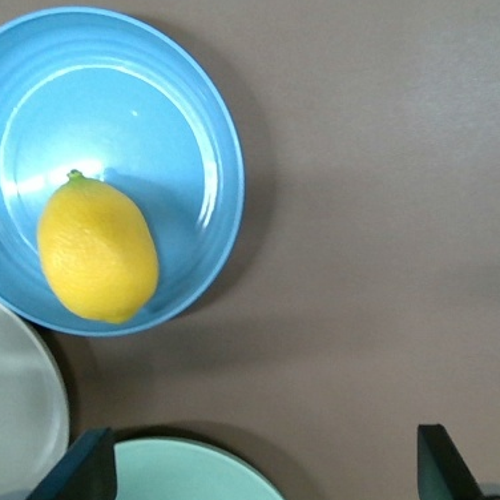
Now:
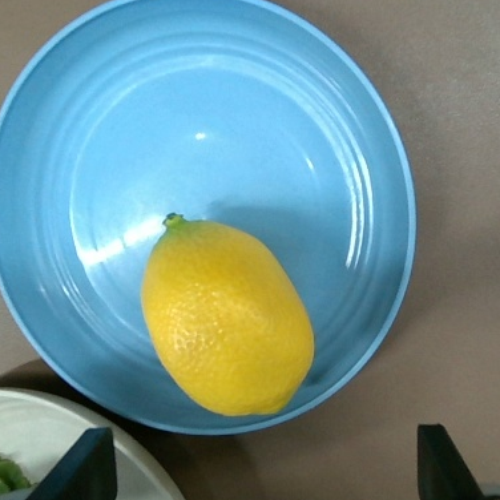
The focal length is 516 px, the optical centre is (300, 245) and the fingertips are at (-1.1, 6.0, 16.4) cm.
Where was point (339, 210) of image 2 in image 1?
[197, 193]
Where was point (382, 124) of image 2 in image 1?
[231, 140]
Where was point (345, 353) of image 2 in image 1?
[181, 293]
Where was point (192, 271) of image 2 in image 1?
[75, 213]
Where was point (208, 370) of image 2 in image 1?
[72, 281]
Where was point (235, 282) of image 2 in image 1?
[103, 226]
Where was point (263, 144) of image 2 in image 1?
[153, 134]
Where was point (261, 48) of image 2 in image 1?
[164, 66]
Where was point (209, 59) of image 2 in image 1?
[125, 64]
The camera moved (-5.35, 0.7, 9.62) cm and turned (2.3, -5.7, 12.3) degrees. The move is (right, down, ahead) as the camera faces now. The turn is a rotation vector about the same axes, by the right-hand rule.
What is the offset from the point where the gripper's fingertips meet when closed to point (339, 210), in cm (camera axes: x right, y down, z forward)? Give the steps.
In image 1: (197, 193)
Lens distortion: small
With the camera's turn undone = (197, 193) rotated by (-2.3, 5.7, -12.3) degrees = (243, 232)
Shift in x = 243 - 339 = -96 px
Pixels from centre = 243 - 300 = -57 px
Depth = (focal length · move right - pixels from centre · move ahead) / shift = (516 · (-5.35) - (-57) · 9.62) / (-96) = (-2760.6 - (-548.34)) / (-96) = -2212.26 / (-96) = 23.0 cm
Right of the camera = (x - centre x) · depth / focal length = (339 - 300) · 23.0 / 516 = 1.7 cm
Down from the camera = (y - centre y) · depth / focal length = (210 - 245) · 23.0 / 516 = -1.6 cm
Offset = (right, down, depth) - fingertips = (1.7, -1.6, 23.0) - (-1.1, 6.0, 16.4) = (2.8, -7.6, 6.6) cm
Would closing now pinch that exact spot? no
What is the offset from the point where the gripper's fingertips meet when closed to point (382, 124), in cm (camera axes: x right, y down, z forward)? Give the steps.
In image 1: (231, 140)
Lens distortion: small
With the camera's turn undone = (231, 140) rotated by (-2.3, 5.7, -12.3) degrees = (264, 174)
Shift in x = 264 - 382 = -118 px
Pixels from centre = 264 - 300 = -36 px
Depth = (focal length · move right - pixels from centre · move ahead) / shift = (516 · (-5.35) - (-36) · 9.62) / (-118) = (-2760.6 - (-346.32)) / (-118) = -2414.28 / (-118) = 20.5 cm
Right of the camera = (x - centre x) · depth / focal length = (382 - 300) · 20.5 / 516 = 3.3 cm
Down from the camera = (y - centre y) · depth / focal length = (124 - 245) · 20.5 / 516 = -4.8 cm
Offset = (right, down, depth) - fingertips = (3.3, -4.8, 20.5) - (-1.1, 6.0, 16.4) = (4.4, -10.8, 4.1) cm
Would closing now pinch that exact spot? no
